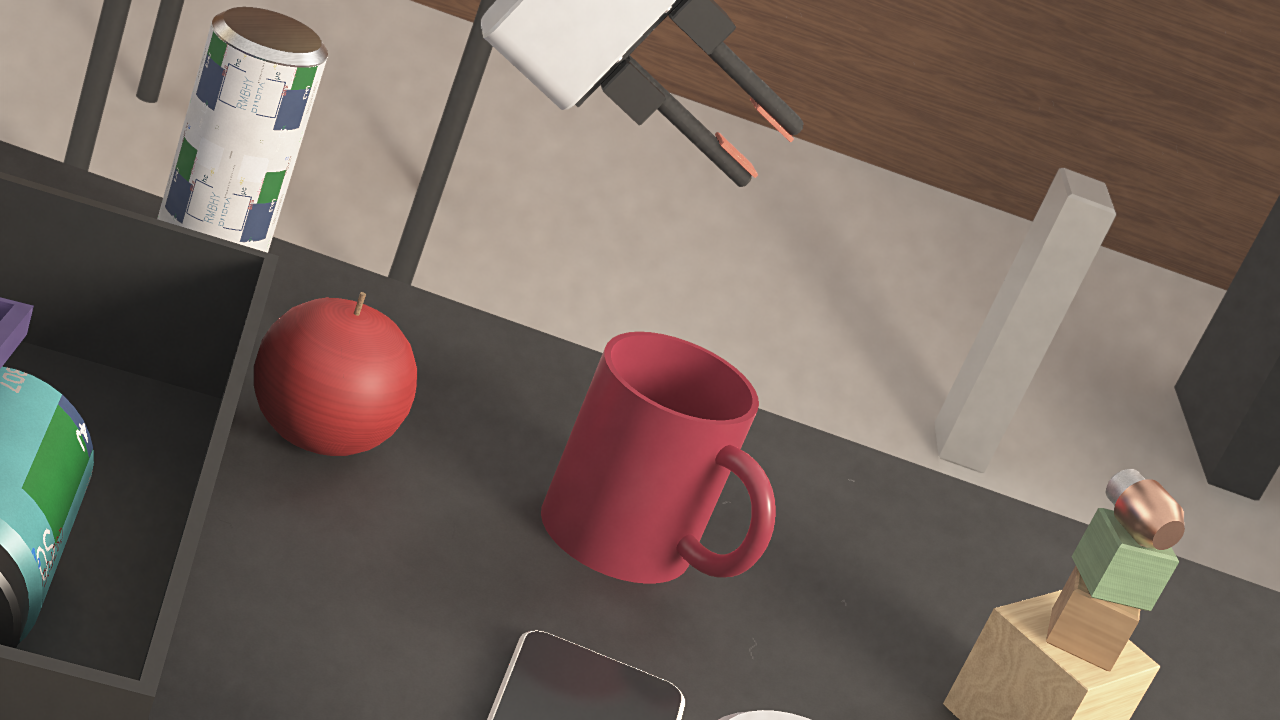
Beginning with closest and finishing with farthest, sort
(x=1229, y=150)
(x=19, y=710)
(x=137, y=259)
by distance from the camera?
(x=19, y=710)
(x=137, y=259)
(x=1229, y=150)

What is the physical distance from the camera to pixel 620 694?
817 millimetres

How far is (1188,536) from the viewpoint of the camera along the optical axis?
266.4 centimetres

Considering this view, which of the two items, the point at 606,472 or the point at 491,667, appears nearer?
the point at 491,667

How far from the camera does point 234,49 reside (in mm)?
915

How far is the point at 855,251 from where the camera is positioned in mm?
3095

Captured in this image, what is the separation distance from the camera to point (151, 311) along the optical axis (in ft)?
2.913

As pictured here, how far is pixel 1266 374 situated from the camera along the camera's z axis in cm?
274.8

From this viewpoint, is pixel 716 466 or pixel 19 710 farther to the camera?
pixel 716 466

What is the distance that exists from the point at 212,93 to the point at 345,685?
0.294 meters

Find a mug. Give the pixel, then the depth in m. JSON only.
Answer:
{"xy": [657, 463], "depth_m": 0.875}

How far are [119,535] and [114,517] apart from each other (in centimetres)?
1.1

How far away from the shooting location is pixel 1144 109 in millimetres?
3385

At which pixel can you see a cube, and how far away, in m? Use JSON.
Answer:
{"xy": [1121, 564], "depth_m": 0.849}

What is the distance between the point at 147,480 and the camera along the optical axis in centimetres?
83.8

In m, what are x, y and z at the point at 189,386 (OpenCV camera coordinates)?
(-0.195, 0.011, 0.906)

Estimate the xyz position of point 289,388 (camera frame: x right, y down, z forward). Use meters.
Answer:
(-0.146, 0.012, 0.869)

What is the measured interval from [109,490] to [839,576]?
1.111 feet

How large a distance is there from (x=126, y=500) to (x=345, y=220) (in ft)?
5.889
